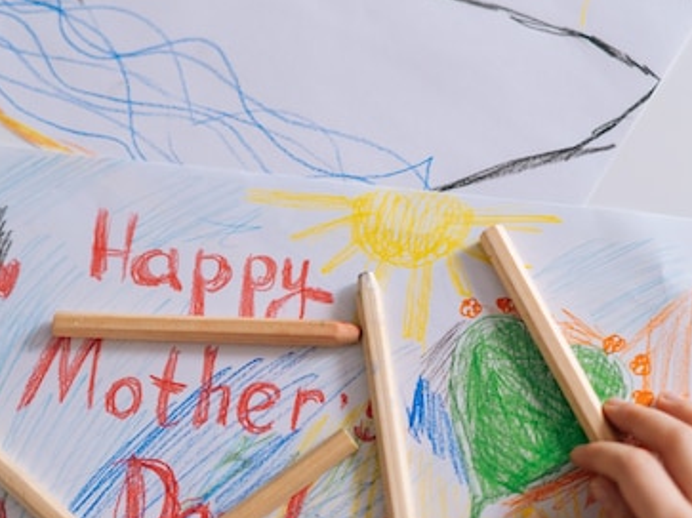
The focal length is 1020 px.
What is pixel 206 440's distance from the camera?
55cm

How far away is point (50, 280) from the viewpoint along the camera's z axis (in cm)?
57

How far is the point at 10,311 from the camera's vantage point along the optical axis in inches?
22.4

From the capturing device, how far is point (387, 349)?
1.84 ft

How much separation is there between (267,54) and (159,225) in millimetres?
120

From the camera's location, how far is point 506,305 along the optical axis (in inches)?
22.5

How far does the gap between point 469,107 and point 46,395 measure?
287mm

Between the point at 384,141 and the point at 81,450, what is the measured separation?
0.78 ft

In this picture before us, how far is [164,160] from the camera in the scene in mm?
589

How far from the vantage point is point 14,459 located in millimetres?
551

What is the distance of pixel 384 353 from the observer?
1.82 ft

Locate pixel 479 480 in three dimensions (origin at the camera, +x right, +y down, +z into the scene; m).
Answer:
(0.07, 0.12, 0.55)

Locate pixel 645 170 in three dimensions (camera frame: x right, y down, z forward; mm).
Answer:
(177, -52, 592)

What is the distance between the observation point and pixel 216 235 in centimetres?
58

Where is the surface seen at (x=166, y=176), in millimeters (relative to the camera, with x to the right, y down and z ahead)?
(-101, -47, 584)

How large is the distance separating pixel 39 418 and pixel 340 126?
231mm

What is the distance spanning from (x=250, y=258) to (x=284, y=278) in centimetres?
2

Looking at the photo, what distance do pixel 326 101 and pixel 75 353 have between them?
20cm
